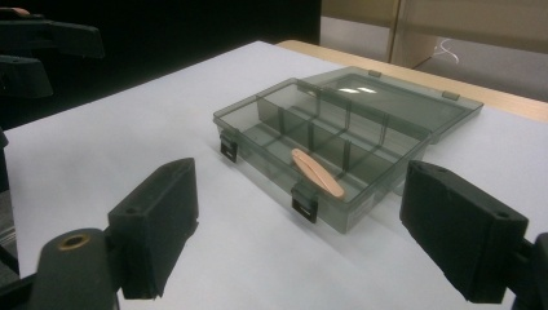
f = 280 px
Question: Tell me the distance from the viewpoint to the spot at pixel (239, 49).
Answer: 0.614 meters from the camera.

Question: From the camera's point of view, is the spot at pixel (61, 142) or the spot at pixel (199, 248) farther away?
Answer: I'd go with the spot at pixel (61, 142).

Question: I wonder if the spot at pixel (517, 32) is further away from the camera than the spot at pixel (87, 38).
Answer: Yes.

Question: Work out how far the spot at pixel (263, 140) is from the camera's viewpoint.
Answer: Estimated at 0.345 meters.

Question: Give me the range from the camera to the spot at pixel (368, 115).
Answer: 0.314 meters from the camera.

